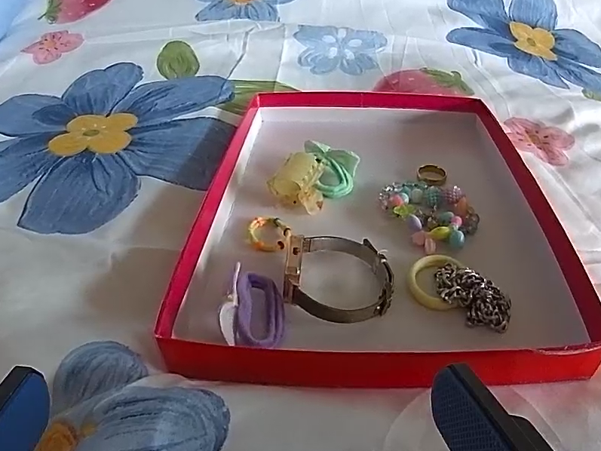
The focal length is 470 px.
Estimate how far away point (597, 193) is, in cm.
29.9
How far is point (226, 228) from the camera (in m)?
0.298
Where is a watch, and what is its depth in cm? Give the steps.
Location: (298, 244)
Opposite edges: (284, 275), (393, 284)
Span in pixels = √((393 - 284)² + (284 - 275)²) = 109 px
True span ≈ 5.9 cm
Distance from the camera = focal length × true span / span in pixels = 470 × 5.9 / 109 = 25.4 cm
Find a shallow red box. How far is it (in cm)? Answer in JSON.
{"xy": [558, 332], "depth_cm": 19.5}
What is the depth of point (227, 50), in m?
0.514
